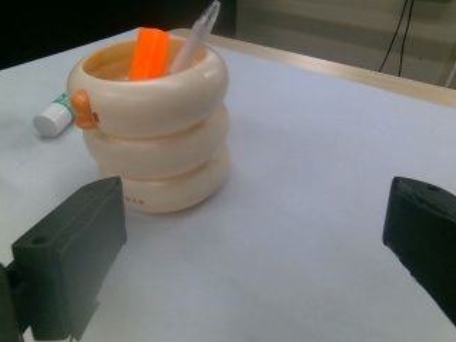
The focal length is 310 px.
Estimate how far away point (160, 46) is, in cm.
20.8
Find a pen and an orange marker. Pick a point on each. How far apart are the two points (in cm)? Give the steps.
Pen: at (204, 24), depth ≈ 19.3 cm
Orange marker: at (150, 59), depth ≈ 20.8 cm
Offset in the image plane ≈ 4.1 cm
Depth offset = 20.8 − 19.3 = 1.5 cm
Distance = √(offset in the image plane² + depth offset²) = √(4.1² + 1.5²) = 4.4 cm
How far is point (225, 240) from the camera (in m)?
0.202
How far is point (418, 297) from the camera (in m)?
0.168
